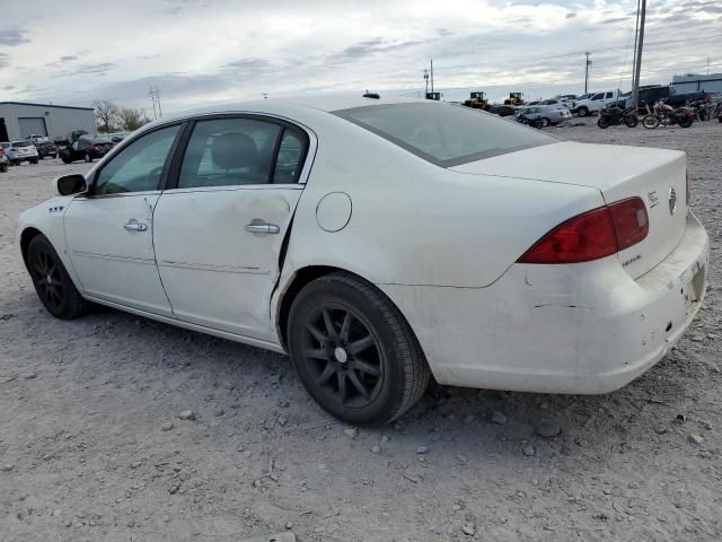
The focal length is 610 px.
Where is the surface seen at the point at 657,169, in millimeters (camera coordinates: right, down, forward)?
(1217, -415, 2520)

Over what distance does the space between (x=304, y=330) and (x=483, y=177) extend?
1082 millimetres

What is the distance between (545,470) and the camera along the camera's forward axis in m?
2.42

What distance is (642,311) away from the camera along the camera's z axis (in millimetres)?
2191

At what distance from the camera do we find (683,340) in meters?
3.44

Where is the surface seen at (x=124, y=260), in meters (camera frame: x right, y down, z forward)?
(-1.44, -0.07, 3.72)

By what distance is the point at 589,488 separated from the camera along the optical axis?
2283 millimetres

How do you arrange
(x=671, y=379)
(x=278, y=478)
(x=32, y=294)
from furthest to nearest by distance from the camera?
(x=32, y=294)
(x=671, y=379)
(x=278, y=478)

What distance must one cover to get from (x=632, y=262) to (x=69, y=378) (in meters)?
3.12

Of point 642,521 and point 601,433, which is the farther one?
point 601,433

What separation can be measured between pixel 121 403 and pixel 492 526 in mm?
2076

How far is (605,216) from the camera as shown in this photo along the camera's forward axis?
7.09ft

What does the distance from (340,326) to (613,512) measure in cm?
129

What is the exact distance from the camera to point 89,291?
425cm

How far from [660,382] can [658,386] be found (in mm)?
55

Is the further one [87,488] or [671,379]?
[671,379]

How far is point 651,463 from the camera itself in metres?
2.38

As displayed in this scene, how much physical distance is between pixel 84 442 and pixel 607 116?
3138cm

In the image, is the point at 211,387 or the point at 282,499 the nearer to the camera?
the point at 282,499

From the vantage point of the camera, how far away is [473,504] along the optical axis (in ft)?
7.43

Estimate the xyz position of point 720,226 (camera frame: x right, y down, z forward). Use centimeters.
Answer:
(343, -43, 585)

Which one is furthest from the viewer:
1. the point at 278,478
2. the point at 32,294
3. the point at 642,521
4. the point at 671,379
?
the point at 32,294

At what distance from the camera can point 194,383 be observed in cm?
345
